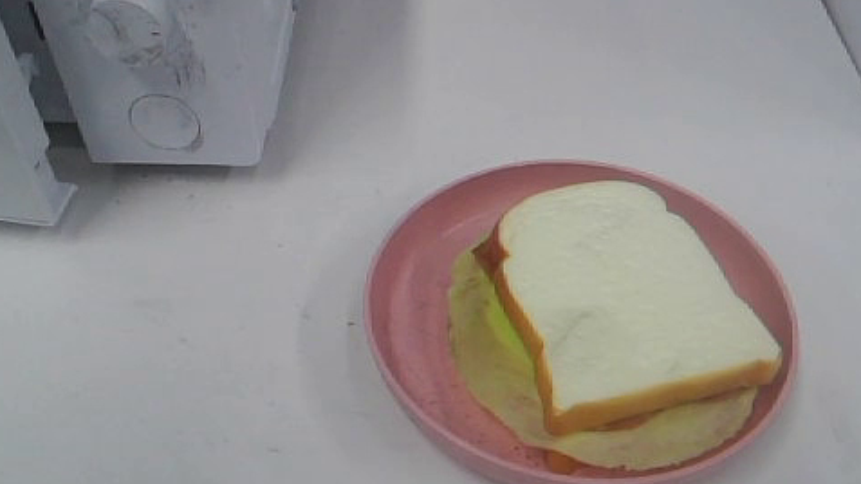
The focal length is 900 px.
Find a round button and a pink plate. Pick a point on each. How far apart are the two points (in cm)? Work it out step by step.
Round button: at (163, 121), depth ≈ 48.1 cm
Pink plate: at (408, 280), depth ≈ 46.7 cm
Difference in the image plane ≈ 15.6 cm
Depth difference = 48.1 - 46.7 = 1.4 cm
Distance = sqrt(difference in the image plane^2 + depth difference^2) = sqrt(15.6^2 + 1.4^2) = 15.7 cm
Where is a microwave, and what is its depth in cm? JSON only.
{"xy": [143, 40], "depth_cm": 42.6}
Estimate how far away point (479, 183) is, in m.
0.49
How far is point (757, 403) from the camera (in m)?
0.41
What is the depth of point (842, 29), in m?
0.66
